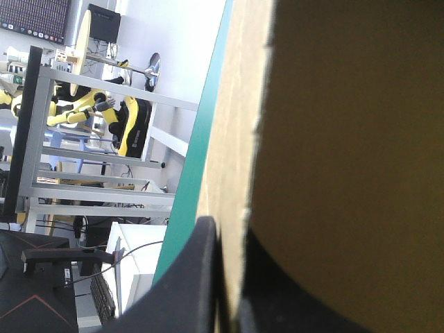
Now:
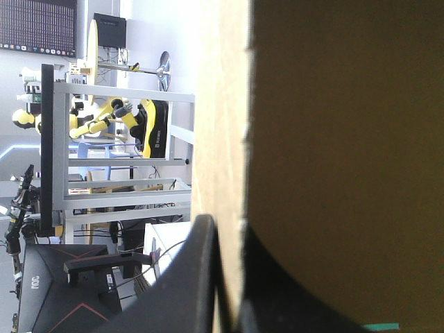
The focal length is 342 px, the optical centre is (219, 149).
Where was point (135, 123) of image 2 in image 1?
[115, 120]
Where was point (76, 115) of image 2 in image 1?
[56, 103]
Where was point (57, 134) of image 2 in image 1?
[35, 118]
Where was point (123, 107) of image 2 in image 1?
[106, 101]
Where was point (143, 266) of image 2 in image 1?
[104, 264]
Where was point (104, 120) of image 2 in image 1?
[84, 112]
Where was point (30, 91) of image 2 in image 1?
[12, 72]
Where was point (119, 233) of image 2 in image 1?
[83, 228]
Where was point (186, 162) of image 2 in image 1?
[162, 166]
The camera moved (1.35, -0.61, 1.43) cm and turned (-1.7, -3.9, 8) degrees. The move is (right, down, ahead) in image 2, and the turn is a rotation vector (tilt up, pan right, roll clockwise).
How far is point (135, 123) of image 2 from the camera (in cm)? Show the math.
In image 1: (115, 120)
Lens distortion: small
Without the rotation = (115, 120) rotated by (1.7, 3.9, -8) degrees = (136, 123)
Disparity in x = 136 − 135 = 1 px, too small to triangulate
Depth by eye ≈ 364.0 cm
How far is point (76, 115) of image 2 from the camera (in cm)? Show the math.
In image 1: (56, 103)
Lens distortion: small
Without the rotation = (56, 103) rotated by (1.7, 3.9, -8) degrees = (78, 115)
Disparity in x = 78 − 76 = 2 px, too small to triangulate
Depth by eye ≈ 352.5 cm
